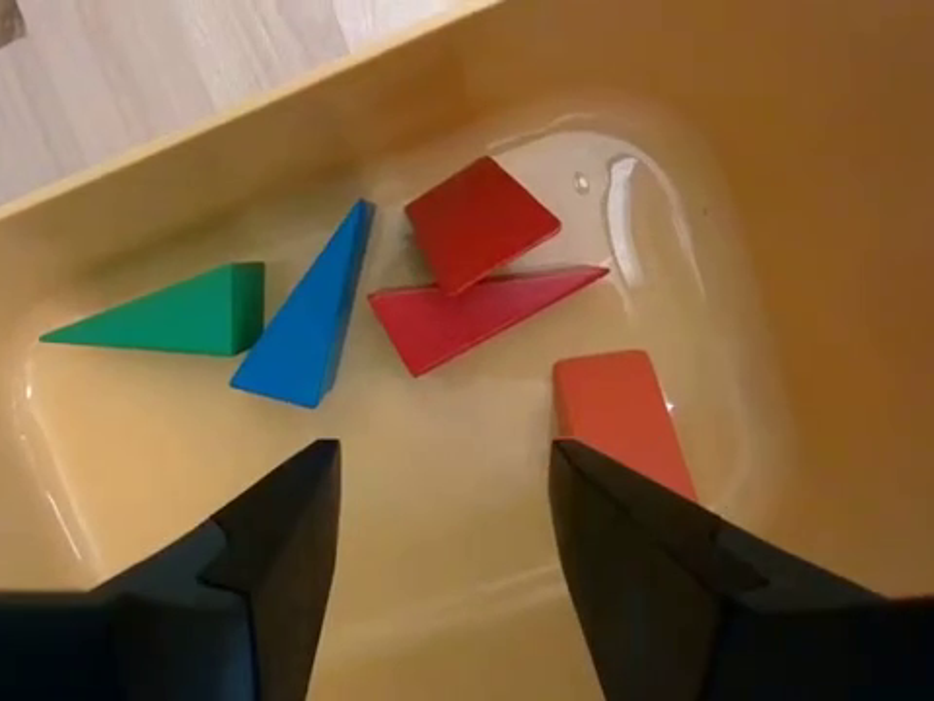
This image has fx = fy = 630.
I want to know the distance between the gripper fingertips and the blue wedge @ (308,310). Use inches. Around 3.1 inches, I'd say.
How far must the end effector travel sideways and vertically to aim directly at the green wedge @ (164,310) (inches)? Just 3.0 inches to the left and 0.1 inches up.
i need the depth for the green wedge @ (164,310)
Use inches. Close to 7.3 inches.
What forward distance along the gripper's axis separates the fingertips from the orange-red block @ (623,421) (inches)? Estimated 2.2 inches.
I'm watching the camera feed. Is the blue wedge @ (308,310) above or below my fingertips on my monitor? In the picture, the blue wedge @ (308,310) is above the fingertips.
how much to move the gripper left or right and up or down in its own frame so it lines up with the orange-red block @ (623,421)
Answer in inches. The alignment correction needed for the orange-red block @ (623,421) in the gripper frame is 2.1 inches to the right and 0.8 inches down.
